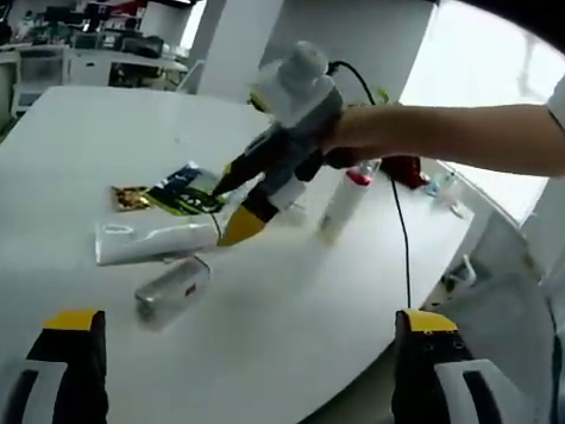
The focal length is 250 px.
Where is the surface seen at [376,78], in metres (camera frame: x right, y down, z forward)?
(1.097, -1.461, 2.398)

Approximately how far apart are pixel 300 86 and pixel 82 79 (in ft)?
7.673

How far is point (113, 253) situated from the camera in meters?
0.243

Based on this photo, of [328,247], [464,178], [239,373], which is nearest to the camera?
[239,373]

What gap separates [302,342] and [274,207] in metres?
0.155

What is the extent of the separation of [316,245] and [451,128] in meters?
0.289

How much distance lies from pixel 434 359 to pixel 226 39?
309.5 centimetres

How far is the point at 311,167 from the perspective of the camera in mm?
233

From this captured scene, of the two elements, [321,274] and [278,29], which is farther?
[278,29]

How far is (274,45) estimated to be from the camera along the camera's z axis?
3.283 metres

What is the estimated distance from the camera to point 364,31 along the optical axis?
2339 mm

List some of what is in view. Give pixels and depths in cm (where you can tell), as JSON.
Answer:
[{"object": "pink cap", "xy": [359, 176], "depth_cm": 38.5}, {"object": "table", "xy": [79, 142], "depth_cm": 38.6}, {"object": "silver bottle", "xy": [173, 286], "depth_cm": 22.2}, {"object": "black cable", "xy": [406, 244]}, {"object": "tube", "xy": [145, 241], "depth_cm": 27.1}]

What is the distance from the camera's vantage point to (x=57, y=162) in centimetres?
31.0

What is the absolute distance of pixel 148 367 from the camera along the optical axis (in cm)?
16.6

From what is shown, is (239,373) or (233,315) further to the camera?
(233,315)

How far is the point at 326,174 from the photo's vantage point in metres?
0.754

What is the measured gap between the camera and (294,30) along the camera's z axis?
9.808 feet

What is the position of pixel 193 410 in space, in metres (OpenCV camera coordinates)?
(-0.067, 0.168, 0.152)
